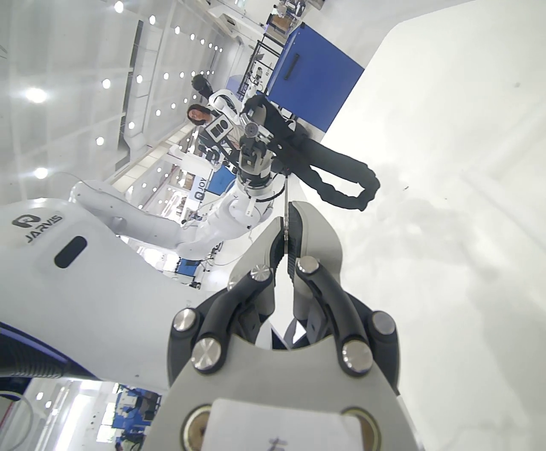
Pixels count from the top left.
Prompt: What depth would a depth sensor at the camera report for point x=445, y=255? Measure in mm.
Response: 276 mm

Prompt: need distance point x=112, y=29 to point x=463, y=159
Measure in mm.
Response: 5284 mm

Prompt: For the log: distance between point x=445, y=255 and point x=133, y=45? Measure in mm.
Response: 5717 mm

